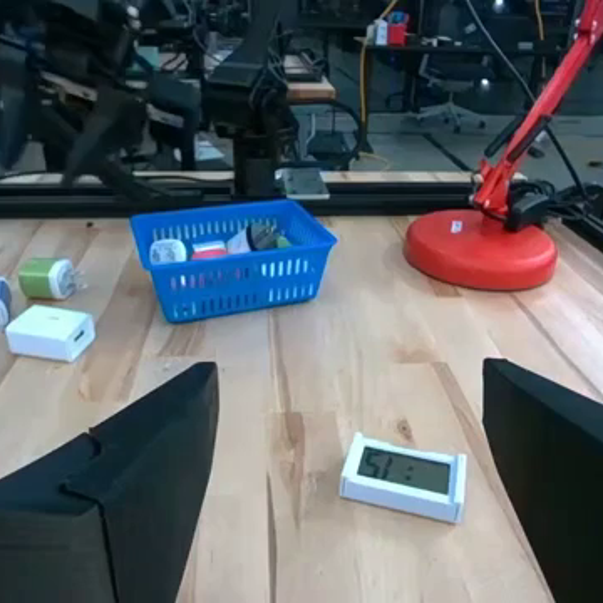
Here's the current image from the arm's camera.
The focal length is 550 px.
Tell me whether the basket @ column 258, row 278 sits left of the fingers. Reply YES or NO. Answer: YES.
The small digital clock, left or right of the fingertips, and how much (centimetres)? A rough figure will do. Answer: 4 cm right.
Checking: how far is the small digital clock from my camera right now (centimetres)? A rough figure will do. Answer: 28 cm.
Estimate the distance between the camera and the basket. Measure in centimetres. A rough figure will do. Answer: 43 cm.
Tell me whether the hand should shift up or down, as the wrist camera sees it, to point at the small digital clock. Answer: Down.
